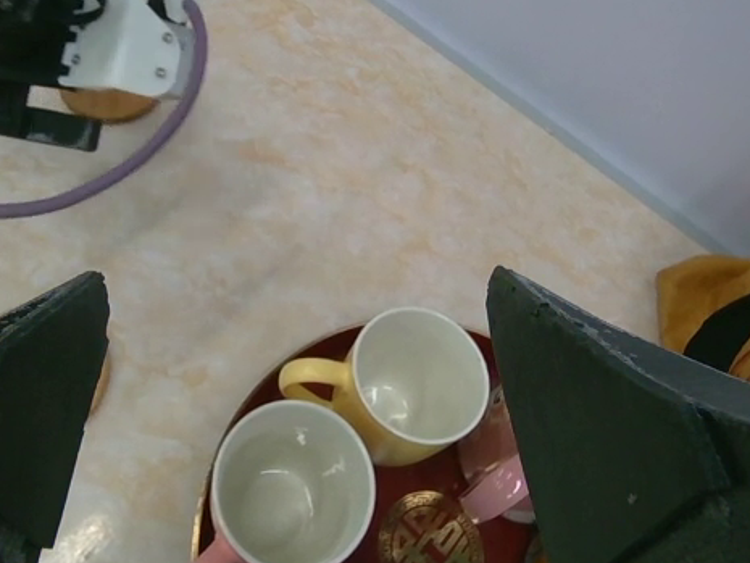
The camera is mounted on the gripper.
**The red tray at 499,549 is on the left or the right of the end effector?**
right

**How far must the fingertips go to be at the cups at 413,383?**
304 mm

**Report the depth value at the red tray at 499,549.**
409 mm

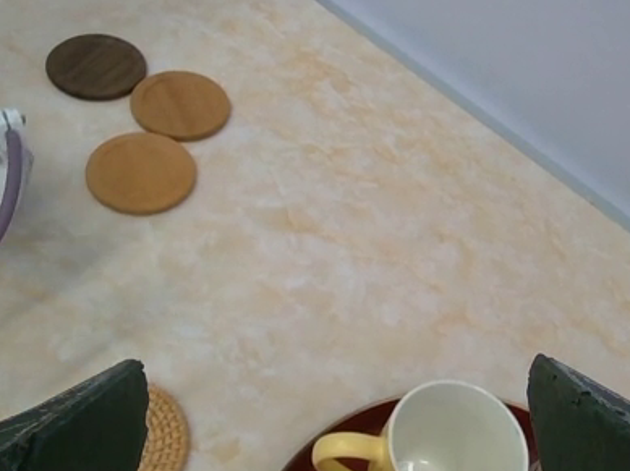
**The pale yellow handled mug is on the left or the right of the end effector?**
right

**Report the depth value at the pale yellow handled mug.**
422 mm

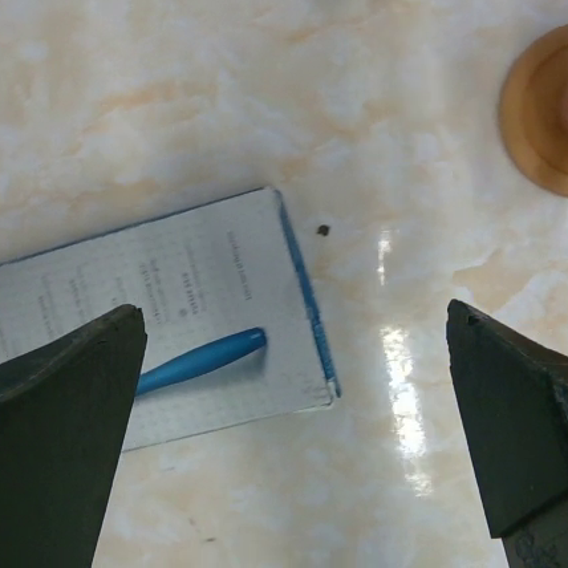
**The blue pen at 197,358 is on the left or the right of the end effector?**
left

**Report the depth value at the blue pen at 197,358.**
260 mm

